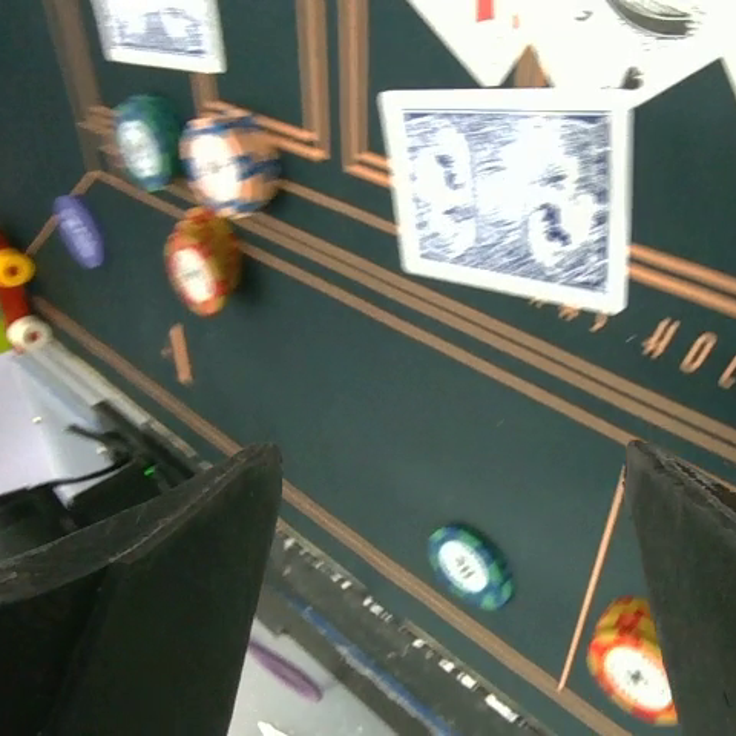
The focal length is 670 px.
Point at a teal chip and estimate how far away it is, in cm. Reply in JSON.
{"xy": [146, 115], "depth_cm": 30.1}
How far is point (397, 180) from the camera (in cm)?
23.5
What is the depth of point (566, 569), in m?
0.266
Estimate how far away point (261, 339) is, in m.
0.343
